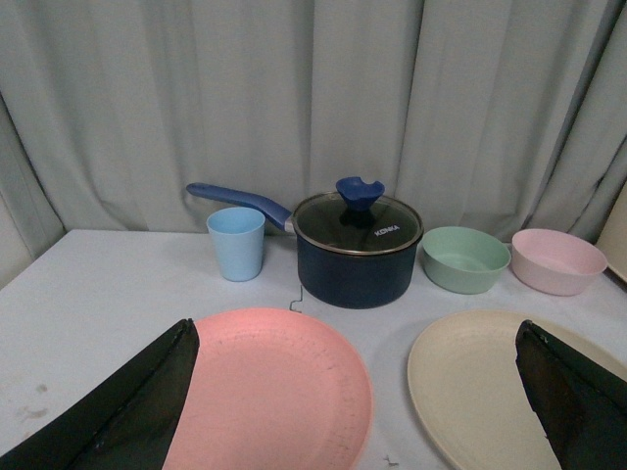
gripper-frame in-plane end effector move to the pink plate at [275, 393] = left by 1.8 inches and down by 9.9 inches
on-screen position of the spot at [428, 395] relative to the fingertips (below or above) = below
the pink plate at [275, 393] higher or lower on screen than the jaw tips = lower
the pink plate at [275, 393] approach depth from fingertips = 7.0 inches
